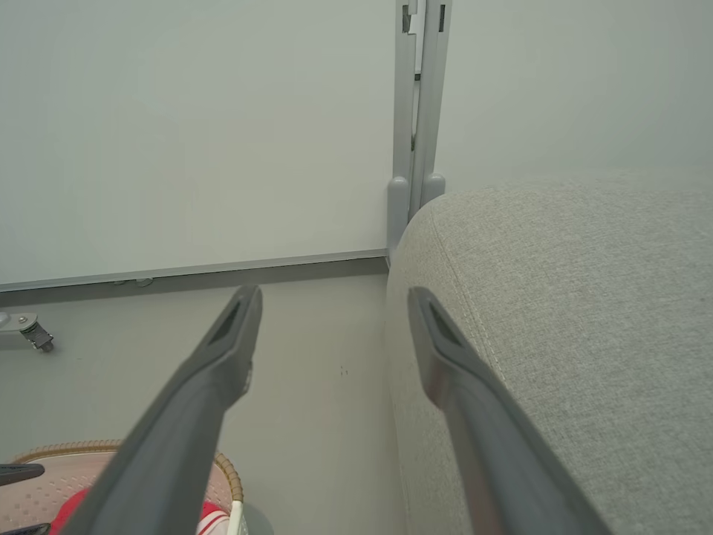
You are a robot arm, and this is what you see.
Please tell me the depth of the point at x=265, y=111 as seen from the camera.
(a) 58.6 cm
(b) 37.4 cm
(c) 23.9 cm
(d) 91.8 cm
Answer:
a
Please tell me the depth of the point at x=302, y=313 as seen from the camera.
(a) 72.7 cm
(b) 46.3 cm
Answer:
a
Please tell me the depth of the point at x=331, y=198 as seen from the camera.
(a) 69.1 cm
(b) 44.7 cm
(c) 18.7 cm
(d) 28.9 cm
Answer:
a
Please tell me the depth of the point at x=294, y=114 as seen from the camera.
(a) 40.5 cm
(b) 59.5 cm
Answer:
b
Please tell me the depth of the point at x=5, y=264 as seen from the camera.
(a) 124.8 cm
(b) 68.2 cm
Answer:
b
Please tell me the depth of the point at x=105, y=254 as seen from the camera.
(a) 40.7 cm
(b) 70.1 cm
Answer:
b
